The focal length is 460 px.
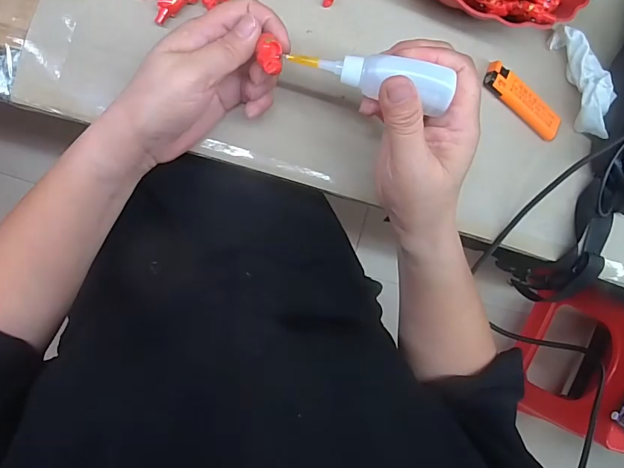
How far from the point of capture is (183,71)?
0.740 feet

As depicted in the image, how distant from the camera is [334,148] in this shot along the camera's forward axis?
320 mm

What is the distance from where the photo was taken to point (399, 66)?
0.224 metres

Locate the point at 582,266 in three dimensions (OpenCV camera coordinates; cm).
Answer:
(25.0, 3.3, 36.7)

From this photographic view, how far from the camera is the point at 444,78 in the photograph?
22.5 cm

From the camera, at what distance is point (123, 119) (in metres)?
0.234

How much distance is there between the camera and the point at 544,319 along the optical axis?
3.592ft

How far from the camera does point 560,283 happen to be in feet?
1.287

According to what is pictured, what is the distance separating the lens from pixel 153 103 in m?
0.227

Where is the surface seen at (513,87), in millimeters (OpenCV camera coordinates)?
(161, -111, 322)

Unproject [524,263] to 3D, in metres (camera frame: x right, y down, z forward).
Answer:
(0.214, 0.031, 0.425)

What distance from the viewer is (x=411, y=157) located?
9.32 inches
